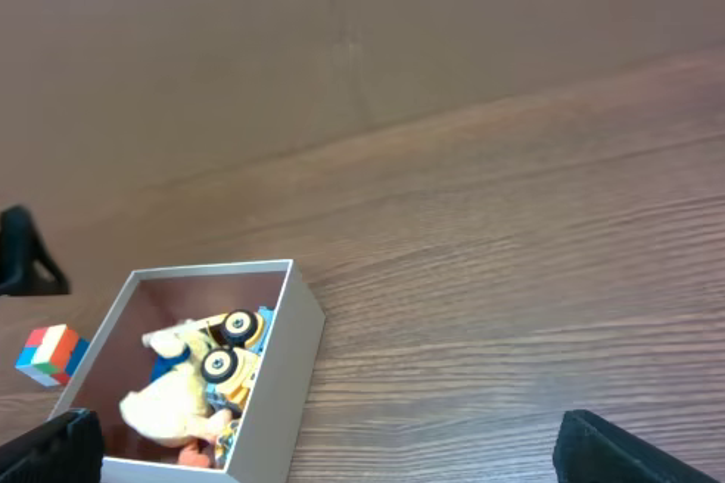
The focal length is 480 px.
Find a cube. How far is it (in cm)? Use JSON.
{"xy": [55, 346], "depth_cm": 53.5}
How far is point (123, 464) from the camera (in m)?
0.358
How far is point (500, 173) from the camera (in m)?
0.549
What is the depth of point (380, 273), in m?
0.511
